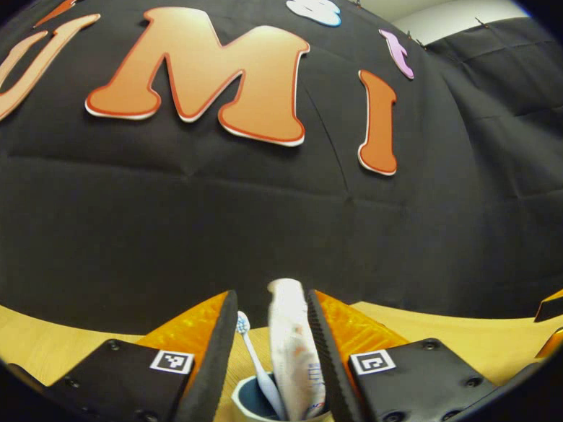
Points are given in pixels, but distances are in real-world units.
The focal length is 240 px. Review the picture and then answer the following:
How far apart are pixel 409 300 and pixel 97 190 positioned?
2.784 feet

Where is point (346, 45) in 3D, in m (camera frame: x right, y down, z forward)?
(0.200, -0.559, 0.499)

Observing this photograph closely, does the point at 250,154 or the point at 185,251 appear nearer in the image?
the point at 185,251

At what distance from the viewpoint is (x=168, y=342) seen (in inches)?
3.01

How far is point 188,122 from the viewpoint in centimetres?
30.5

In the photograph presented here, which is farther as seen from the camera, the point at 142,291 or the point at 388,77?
the point at 388,77

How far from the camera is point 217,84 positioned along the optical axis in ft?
1.058

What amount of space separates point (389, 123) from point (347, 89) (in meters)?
0.175

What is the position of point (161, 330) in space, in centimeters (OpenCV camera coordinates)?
(-5.6, 6.6, 8.5)

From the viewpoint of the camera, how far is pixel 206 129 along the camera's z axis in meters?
0.321

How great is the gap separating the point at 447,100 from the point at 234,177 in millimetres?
1178

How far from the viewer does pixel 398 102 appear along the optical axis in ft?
2.012

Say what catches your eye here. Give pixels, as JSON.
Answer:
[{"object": "white toothpaste tube", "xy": [293, 347]}, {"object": "white toothbrush", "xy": [252, 354]}]

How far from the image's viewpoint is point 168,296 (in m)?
0.294

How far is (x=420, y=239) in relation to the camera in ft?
2.081

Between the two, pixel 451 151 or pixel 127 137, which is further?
pixel 451 151

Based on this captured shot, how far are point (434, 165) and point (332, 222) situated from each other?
0.564 metres

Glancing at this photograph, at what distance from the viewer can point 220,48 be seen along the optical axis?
1.048ft
